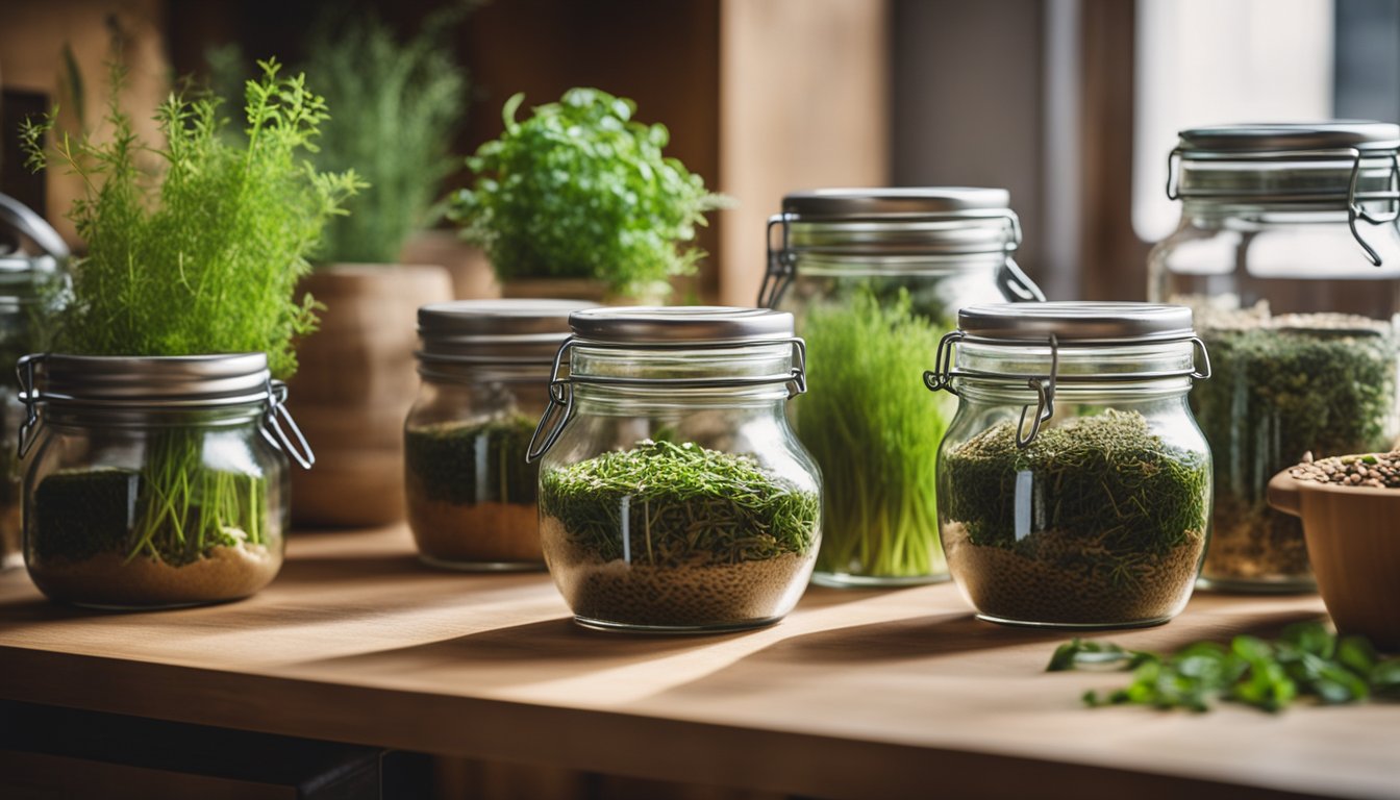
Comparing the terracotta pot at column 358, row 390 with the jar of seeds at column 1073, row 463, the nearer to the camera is the jar of seeds.
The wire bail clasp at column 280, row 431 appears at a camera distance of 38.4 inches.
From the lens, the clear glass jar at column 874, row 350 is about 38.2 inches away.
